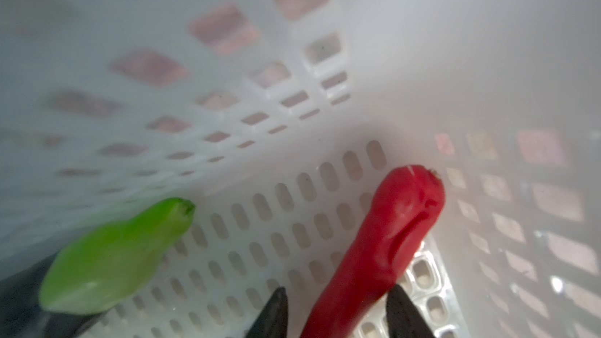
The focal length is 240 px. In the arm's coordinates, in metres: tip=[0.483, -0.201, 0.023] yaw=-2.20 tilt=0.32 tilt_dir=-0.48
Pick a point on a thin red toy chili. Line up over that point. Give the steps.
Thin red toy chili: pixel (328, 324)
Spot straight below the gripper: (334, 296)
Error right in the picture ≈ -0.001 m
Error up in the picture ≈ 0.002 m
Picture right, in the arm's axes = (cos(yaw), sin(yaw)) = (cos(-2.20), sin(-2.20)) = (-0.589, -0.808)
Picture up, in the arm's axes = (-sin(yaw), cos(yaw)) = (0.808, -0.589)
Move = error right × picture right + error up × picture up = -0.001 × (-0.589, -0.808) + 0.002 × (0.808, -0.589) = (0.002, 0.000) m
Goal = tip + move = (0.483, -0.201) + (0.002, 0.000) = (0.485, -0.201) m
Distance to move = √(0.002² + 0.000²) = 0.002 m
Lined up to begin with (within 0.02 m)? 0.002 < 0.02, so yes
